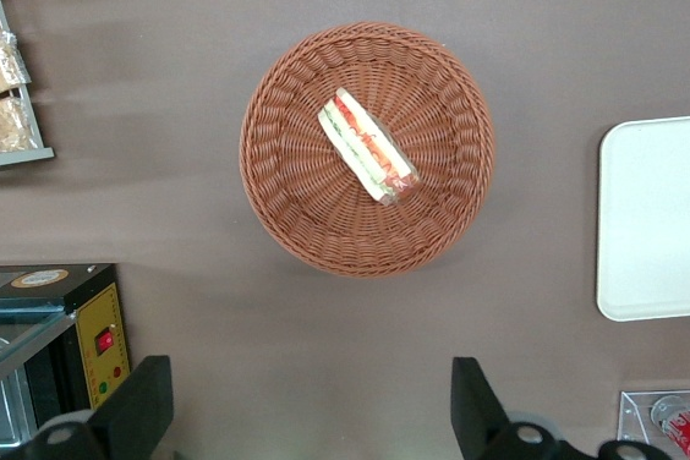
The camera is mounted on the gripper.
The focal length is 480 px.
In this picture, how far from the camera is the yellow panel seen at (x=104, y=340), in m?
About 0.598 m.

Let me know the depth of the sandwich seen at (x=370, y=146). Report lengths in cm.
About 50.0 cm.

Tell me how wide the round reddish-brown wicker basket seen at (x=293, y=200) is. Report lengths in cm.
About 29.1 cm.

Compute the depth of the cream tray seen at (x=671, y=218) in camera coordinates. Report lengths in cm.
About 60.9 cm.

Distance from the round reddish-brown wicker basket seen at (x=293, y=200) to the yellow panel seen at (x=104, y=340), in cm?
About 29.8 cm.

